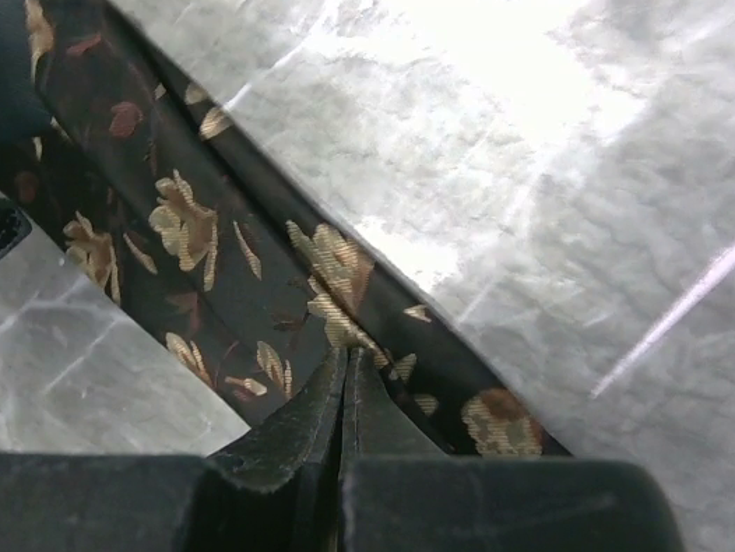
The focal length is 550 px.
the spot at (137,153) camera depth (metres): 0.16
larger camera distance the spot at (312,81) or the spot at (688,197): spot at (312,81)
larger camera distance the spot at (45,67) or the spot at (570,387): spot at (45,67)
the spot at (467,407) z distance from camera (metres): 0.14
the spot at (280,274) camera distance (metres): 0.15
